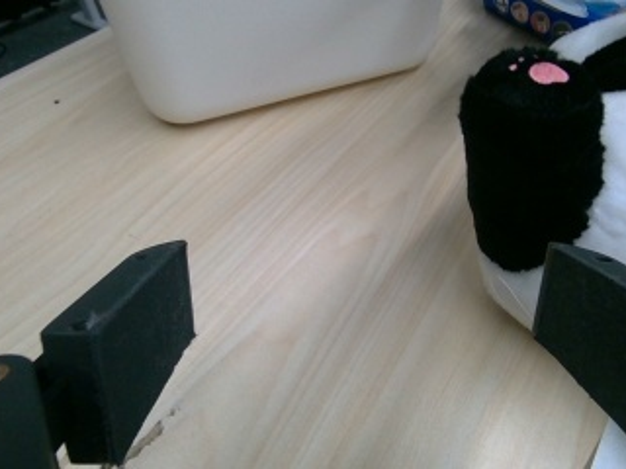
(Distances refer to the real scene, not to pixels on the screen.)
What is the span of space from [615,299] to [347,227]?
187mm

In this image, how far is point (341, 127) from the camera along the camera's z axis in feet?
1.044

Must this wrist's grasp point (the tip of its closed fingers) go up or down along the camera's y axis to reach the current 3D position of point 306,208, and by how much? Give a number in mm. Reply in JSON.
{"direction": "up", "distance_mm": 23}

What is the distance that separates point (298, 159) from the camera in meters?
0.298

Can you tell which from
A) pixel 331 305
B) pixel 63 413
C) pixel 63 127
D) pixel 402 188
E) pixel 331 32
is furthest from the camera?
pixel 63 127

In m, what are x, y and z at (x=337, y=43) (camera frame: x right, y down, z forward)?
(0.018, -0.140, 0.309)

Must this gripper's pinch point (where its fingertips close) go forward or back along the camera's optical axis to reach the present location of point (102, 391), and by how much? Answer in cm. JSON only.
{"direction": "back", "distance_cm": 4.7}

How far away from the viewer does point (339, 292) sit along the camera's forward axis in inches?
9.03

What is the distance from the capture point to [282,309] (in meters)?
0.224

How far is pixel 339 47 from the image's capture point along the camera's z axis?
1.022 ft

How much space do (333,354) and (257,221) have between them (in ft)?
0.321

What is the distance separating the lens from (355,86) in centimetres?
35.2

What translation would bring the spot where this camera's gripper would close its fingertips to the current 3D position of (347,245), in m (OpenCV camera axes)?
(0.006, 0.000, 0.137)

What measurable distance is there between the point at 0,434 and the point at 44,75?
0.422 m

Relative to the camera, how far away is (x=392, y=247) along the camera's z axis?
24.7 cm

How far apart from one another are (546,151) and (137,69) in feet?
0.844

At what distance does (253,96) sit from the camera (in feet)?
1.035

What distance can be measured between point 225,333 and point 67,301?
0.092 meters

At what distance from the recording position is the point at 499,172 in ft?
0.495

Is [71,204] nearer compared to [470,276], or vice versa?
[470,276]

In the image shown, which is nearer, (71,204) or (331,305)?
(331,305)

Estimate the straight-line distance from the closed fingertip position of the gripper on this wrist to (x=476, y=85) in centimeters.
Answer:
8.0

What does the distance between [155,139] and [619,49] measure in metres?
0.286

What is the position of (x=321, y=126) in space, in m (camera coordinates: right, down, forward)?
(0.007, -0.082, 0.321)

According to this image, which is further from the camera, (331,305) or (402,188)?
(402,188)

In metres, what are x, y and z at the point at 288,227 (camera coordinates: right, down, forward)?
(-0.015, -0.004, 0.259)

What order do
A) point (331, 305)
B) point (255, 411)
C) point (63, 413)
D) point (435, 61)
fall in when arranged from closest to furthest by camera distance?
1. point (63, 413)
2. point (255, 411)
3. point (331, 305)
4. point (435, 61)
